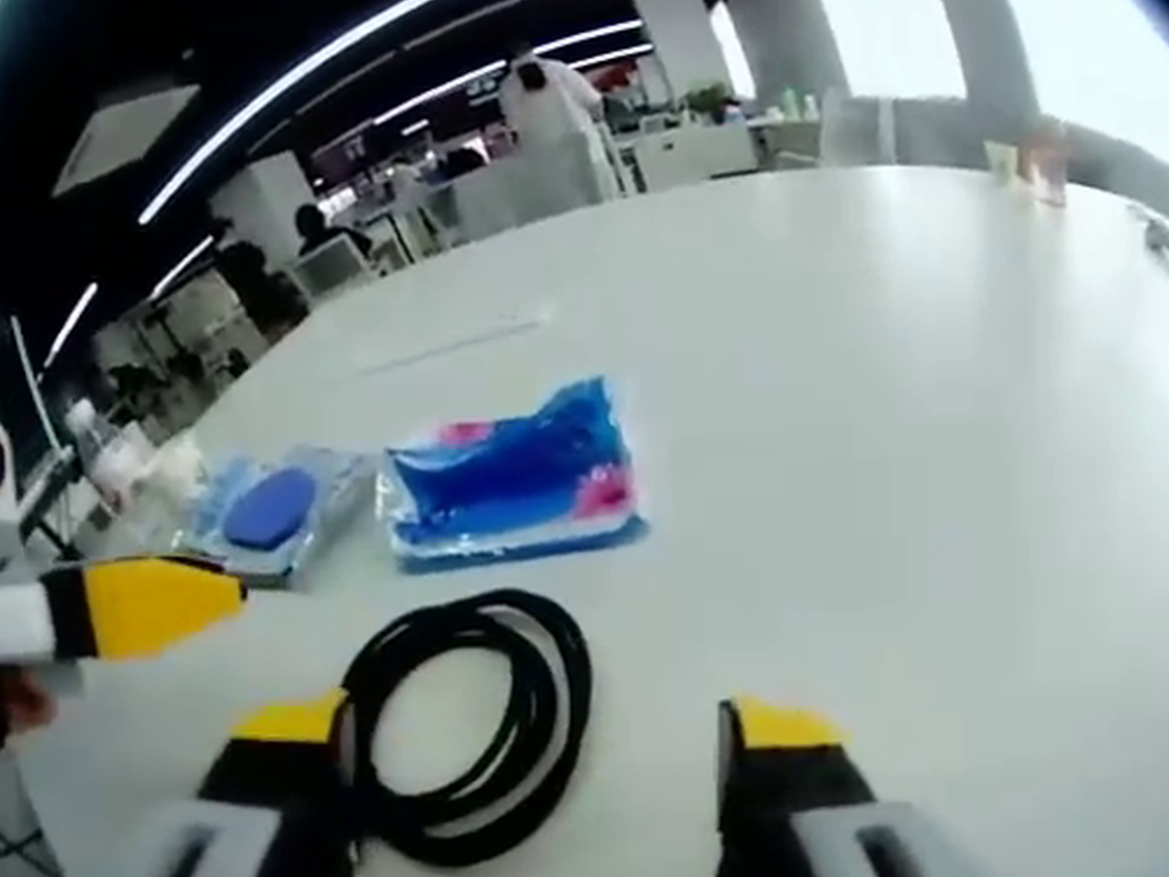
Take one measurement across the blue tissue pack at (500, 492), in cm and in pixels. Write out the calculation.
Actual size: about 12.9 cm
Edges: (388, 526), (628, 454)
Size in pixels = sqrt((628 - 388)^2 + (526 - 454)^2) = 251 px
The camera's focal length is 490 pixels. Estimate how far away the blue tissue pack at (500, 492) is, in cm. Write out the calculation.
Depth = focal length * actual size / size in pixels = 490 * 12.9 / 251 = 25.2 cm
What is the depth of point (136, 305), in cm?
398.4
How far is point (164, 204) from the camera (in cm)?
357.0
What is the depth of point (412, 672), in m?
0.196
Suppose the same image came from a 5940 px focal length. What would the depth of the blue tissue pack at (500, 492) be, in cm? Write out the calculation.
Depth = focal length * actual size / size in pixels = 5940 * 12.9 / 251 = 305.3 cm
